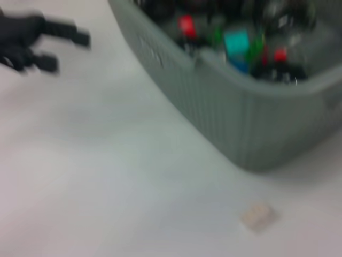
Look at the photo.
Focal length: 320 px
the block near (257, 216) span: 3.7 cm
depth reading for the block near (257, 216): 37.1 cm
